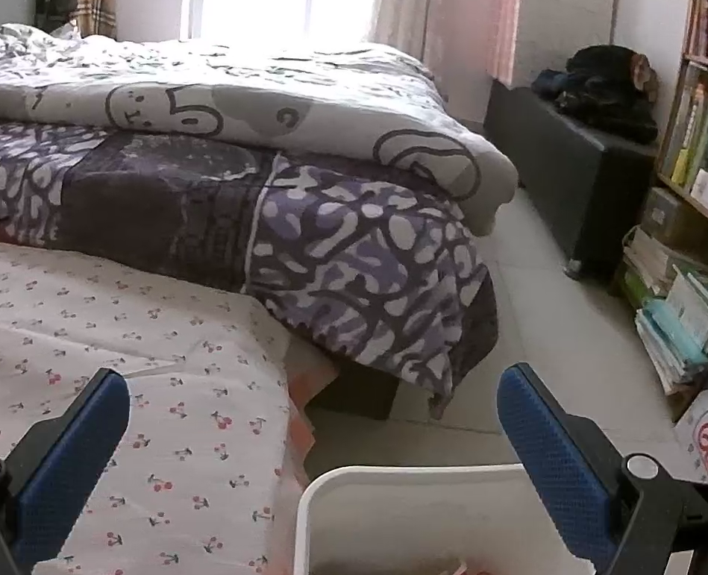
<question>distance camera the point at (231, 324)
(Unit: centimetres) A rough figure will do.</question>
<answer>approximately 44cm</answer>
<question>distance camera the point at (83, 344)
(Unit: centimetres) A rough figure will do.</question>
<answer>approximately 37cm</answer>
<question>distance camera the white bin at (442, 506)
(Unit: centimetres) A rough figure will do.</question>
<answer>approximately 35cm</answer>
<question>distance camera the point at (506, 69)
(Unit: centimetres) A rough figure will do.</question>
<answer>approximately 180cm</answer>
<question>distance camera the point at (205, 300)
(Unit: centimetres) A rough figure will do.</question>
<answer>approximately 47cm</answer>
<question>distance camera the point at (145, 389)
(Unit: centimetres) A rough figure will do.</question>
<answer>approximately 35cm</answer>
